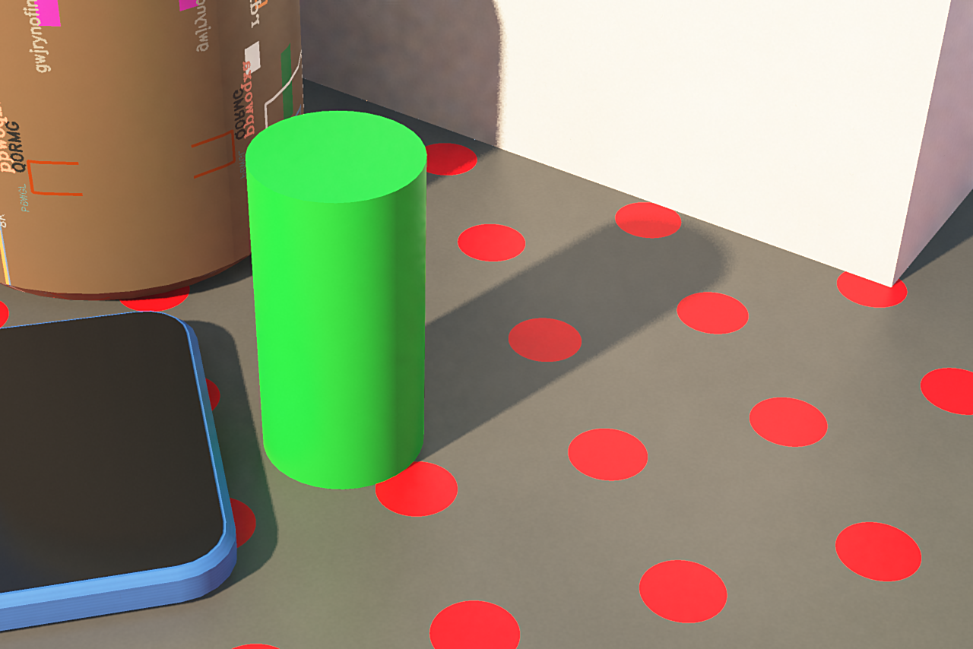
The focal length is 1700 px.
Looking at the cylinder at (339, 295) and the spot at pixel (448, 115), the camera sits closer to the cylinder at (339, 295).
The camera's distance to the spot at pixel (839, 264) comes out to 37 centimeters.
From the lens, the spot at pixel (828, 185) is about 37 centimeters away.
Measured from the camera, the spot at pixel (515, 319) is 36 centimeters away.
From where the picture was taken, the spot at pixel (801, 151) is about 37 centimeters away.
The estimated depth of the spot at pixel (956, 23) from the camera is 34 centimeters.
